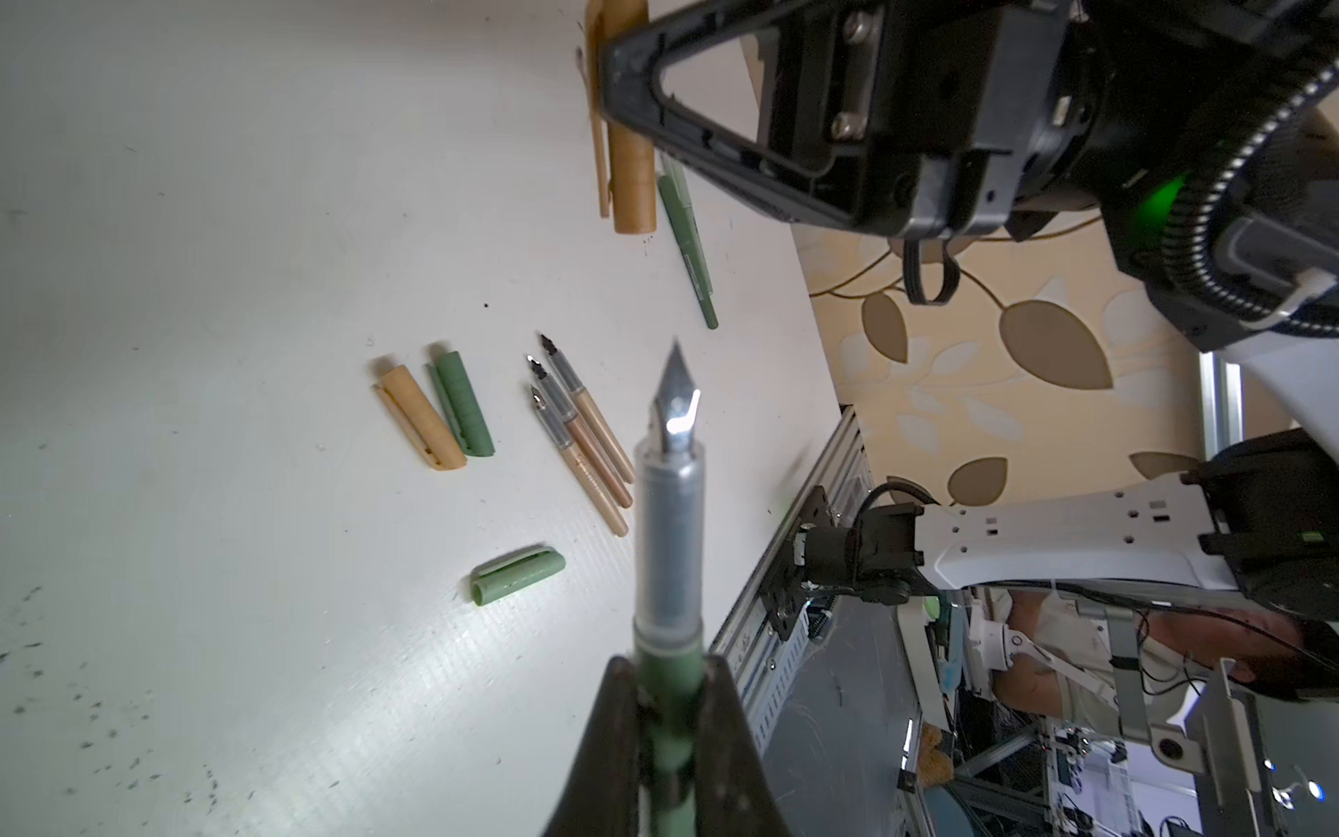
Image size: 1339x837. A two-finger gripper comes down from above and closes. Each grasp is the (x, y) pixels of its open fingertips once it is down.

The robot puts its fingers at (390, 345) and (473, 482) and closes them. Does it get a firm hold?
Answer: Yes

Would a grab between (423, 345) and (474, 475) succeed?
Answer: Yes

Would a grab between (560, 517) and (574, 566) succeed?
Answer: No

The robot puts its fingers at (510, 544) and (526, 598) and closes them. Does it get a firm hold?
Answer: Yes

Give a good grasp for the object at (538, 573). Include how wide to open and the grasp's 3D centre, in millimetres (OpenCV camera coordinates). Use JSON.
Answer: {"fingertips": [[513, 540], [522, 605]], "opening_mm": 37, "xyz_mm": [-90, 86, 279]}

